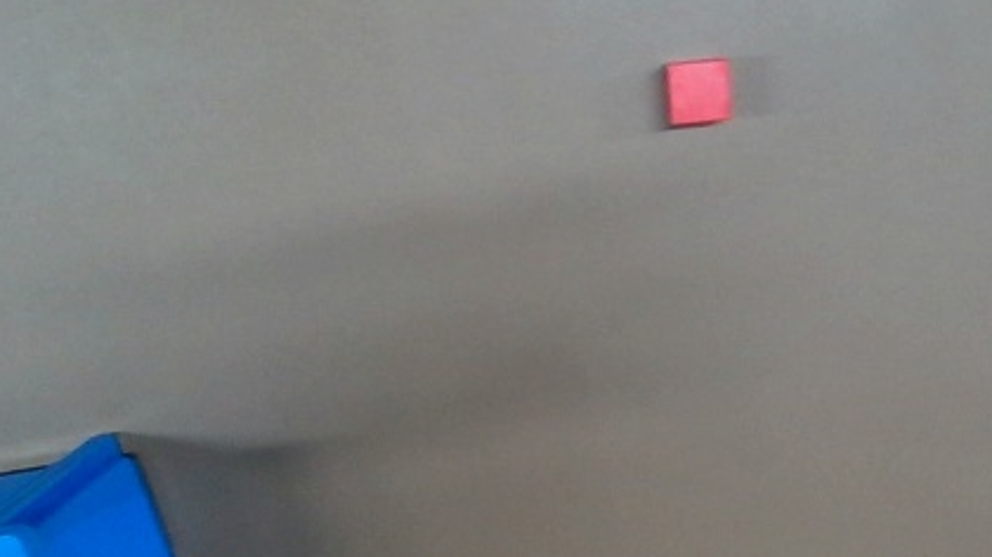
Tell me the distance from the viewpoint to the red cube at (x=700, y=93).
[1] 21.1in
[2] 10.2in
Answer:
1
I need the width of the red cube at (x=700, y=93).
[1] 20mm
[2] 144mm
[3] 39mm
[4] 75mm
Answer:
3
